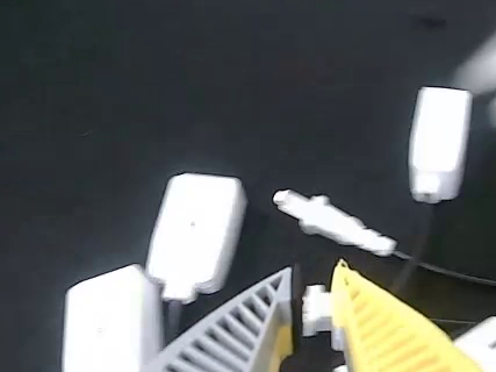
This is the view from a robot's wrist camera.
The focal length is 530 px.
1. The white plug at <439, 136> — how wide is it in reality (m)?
0.025 metres
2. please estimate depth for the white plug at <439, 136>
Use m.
0.249 metres
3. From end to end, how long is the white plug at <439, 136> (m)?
0.059 metres
